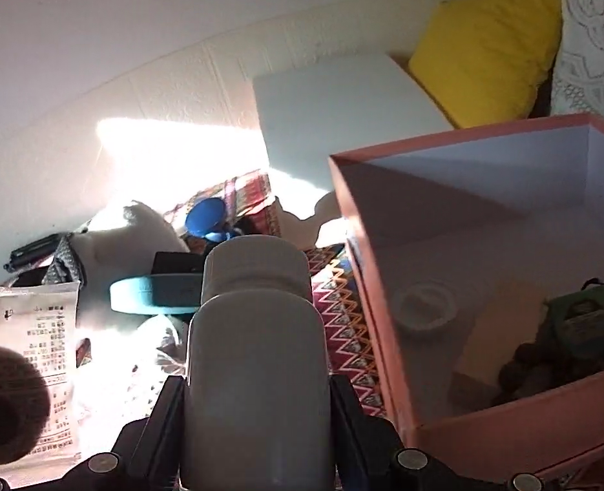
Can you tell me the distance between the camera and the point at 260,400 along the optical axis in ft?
0.248

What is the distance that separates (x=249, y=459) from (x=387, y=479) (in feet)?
0.089

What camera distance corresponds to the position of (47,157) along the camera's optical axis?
0.784 meters

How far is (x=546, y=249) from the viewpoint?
38.1cm

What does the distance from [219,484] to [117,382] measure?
0.372 meters

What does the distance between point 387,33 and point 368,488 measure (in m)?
0.925

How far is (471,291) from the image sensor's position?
361mm

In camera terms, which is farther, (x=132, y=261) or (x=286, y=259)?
(x=132, y=261)

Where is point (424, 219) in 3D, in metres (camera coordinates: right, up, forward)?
(0.137, 0.030, 0.432)

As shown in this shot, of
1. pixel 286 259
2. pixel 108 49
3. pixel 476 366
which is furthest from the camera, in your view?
pixel 108 49

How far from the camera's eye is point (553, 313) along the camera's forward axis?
26.4cm

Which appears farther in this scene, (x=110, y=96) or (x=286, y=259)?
(x=110, y=96)

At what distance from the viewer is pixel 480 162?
398mm

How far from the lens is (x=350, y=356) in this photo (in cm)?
33.9

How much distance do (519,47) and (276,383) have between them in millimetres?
681

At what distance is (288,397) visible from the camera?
7.7 cm

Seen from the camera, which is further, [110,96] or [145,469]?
[110,96]

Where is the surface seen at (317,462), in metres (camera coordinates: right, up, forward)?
(0.004, -0.044, 0.073)

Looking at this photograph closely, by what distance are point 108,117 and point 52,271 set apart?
1.859ft

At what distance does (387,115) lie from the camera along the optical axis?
2.072 feet

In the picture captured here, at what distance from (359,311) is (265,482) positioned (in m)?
0.324

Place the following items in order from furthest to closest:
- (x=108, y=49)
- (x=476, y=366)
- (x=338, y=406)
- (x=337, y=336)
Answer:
(x=108, y=49)
(x=337, y=336)
(x=476, y=366)
(x=338, y=406)

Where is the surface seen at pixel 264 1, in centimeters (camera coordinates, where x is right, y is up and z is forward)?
(-6.3, 52.2, 73.1)
